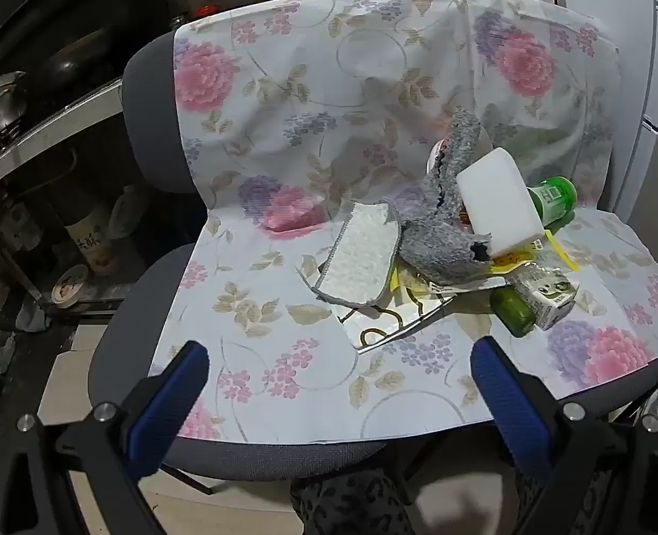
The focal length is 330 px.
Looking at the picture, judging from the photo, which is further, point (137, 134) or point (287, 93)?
point (137, 134)

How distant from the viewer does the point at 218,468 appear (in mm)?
264

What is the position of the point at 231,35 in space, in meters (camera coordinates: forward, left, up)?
(0.369, 0.146, 0.335)

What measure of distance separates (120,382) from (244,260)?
0.256m

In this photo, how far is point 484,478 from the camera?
553mm

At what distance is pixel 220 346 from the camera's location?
14.22 inches

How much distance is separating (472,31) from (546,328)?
1.381 feet

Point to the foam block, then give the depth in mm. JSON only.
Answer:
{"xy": [498, 200], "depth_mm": 300}

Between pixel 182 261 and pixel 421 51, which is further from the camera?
pixel 182 261

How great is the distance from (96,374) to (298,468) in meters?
0.300

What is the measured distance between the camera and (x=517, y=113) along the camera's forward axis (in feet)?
1.320

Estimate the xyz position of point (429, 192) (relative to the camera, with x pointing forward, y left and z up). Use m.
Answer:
(0.363, -0.118, 0.088)

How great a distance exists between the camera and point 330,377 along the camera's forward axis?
1.017 feet

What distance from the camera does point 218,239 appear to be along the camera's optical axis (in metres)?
0.514

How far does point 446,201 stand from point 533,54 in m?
0.318

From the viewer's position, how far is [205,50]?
379mm

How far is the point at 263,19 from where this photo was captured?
1.170ft

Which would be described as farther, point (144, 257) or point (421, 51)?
point (144, 257)
